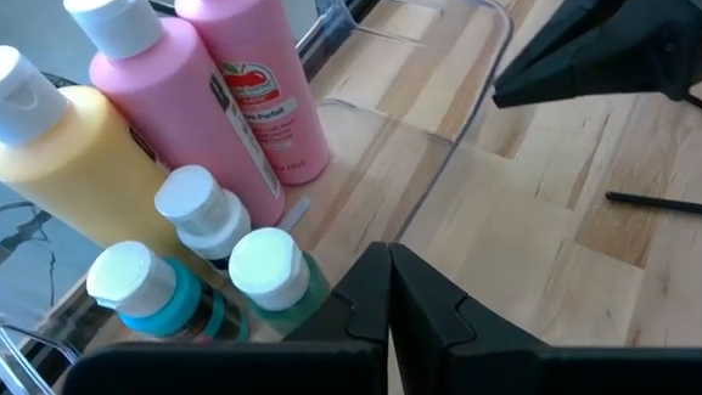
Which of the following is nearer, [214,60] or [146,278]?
[146,278]

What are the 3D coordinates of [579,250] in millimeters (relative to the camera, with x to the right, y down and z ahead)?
(136, 32, 233)

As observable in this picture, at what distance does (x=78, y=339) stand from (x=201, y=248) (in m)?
0.139

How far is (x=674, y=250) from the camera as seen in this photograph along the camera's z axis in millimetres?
224

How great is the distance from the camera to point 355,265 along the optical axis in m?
0.089

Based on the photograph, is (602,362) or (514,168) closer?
(602,362)

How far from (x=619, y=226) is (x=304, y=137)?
7.99 inches

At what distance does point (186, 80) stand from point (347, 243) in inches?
5.53

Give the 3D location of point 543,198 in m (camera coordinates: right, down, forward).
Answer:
(0.125, 0.001, 0.256)

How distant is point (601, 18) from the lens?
0.589 feet

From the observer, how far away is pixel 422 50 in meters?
0.354

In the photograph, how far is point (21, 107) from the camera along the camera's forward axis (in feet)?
0.439

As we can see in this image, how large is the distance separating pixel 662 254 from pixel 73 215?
11.88 inches

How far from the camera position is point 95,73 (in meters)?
0.164

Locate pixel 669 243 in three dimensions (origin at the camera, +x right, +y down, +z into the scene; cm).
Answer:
(18.6, 2.7, 22.6)

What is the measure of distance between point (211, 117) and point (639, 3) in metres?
0.191

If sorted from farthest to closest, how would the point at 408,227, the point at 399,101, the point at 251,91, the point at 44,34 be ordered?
the point at 44,34 > the point at 399,101 > the point at 408,227 > the point at 251,91

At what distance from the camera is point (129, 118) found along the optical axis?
0.566 feet

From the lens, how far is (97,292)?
0.153 m

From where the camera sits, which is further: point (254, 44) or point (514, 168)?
point (514, 168)

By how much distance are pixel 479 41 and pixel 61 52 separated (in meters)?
2.393

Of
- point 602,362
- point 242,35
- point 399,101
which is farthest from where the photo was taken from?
point 399,101

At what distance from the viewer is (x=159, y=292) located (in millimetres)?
164
